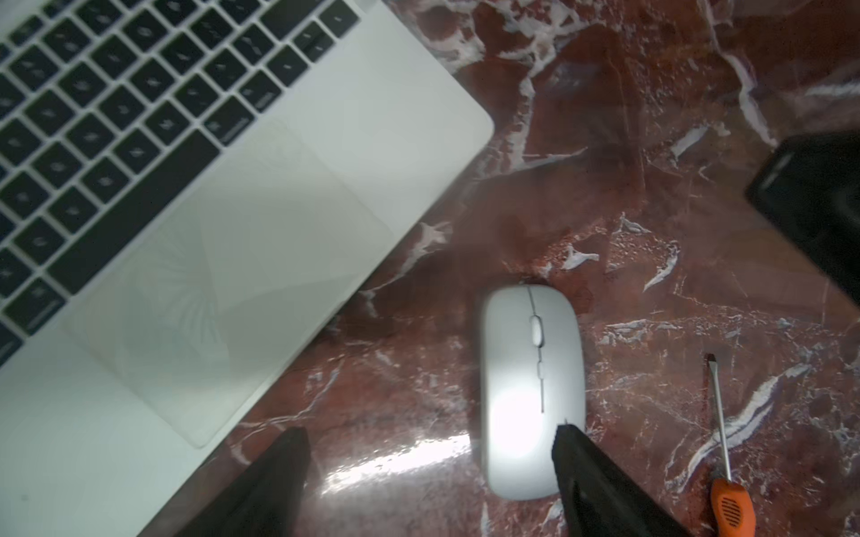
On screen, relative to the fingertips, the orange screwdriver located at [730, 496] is lower.
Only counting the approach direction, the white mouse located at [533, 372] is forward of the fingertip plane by 5.4 cm.
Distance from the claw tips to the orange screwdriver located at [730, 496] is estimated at 21.9 cm.
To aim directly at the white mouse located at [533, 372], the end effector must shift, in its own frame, down.
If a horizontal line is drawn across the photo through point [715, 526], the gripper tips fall above it.
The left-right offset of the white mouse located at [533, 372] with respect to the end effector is 5.4 cm right.
